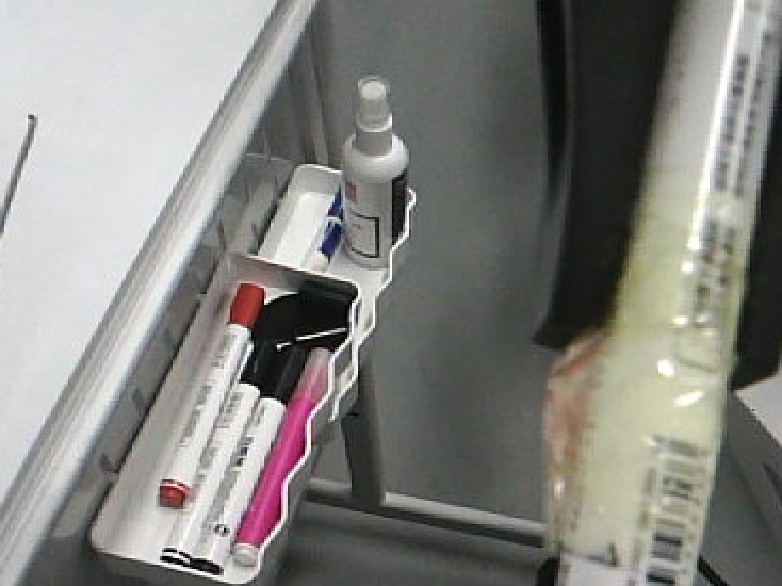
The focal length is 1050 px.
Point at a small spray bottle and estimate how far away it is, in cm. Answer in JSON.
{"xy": [376, 158], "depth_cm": 63.3}
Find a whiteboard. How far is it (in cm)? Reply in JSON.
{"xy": [116, 35], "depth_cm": 43.8}
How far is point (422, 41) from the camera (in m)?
1.792
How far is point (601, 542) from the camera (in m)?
0.114
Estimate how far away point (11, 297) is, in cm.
37.6
